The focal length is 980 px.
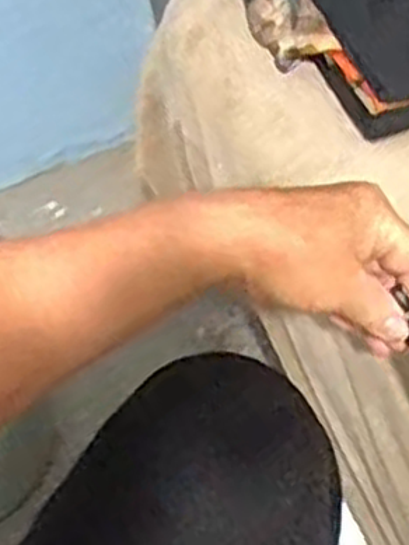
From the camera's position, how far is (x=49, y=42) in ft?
3.944

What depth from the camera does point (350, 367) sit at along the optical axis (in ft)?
2.196

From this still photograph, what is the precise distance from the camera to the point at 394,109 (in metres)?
0.707

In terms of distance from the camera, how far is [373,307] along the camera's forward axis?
0.519m

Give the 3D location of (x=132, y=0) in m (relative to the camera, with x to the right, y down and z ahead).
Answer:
(-0.086, -0.327, 1.189)

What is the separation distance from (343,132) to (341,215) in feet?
0.852

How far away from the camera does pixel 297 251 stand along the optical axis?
484mm

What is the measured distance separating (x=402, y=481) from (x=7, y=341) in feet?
1.019

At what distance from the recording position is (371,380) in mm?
659

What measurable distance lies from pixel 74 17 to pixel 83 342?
0.802 metres

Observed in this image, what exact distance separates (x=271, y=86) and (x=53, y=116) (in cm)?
56.8

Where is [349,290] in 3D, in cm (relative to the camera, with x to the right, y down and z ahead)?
(7.5, 0.9, 50.5)

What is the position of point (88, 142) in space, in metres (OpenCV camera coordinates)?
(-0.144, -0.164, 1.248)

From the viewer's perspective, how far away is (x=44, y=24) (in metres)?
1.183

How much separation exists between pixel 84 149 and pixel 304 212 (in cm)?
78.5

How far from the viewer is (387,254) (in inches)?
20.51

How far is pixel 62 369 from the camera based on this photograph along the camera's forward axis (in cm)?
46.5

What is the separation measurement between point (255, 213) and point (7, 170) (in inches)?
34.40
